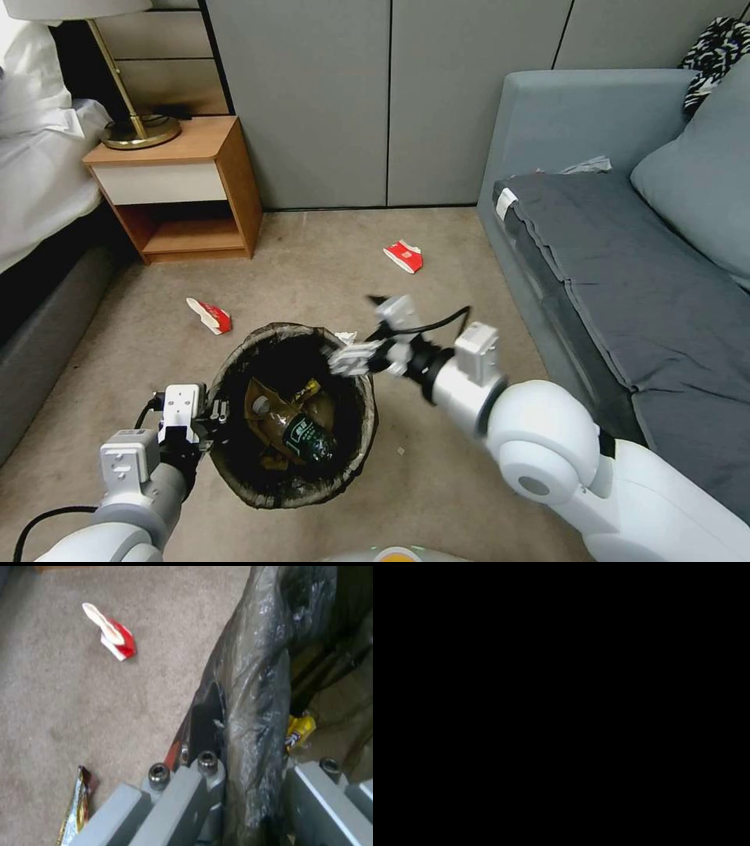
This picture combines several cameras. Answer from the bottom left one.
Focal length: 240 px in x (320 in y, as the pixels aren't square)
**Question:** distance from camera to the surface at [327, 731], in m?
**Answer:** Approx. 0.281m.

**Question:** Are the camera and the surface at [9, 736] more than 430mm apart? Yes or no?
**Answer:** Yes.

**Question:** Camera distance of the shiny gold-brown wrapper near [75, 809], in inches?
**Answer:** Approx. 18.8in.

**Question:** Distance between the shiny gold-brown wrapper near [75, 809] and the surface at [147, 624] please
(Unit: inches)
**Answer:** Approx. 16.6in.

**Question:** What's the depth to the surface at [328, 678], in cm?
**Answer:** Approx. 25.4cm.

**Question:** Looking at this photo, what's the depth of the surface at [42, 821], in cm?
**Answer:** Approx. 48.8cm.

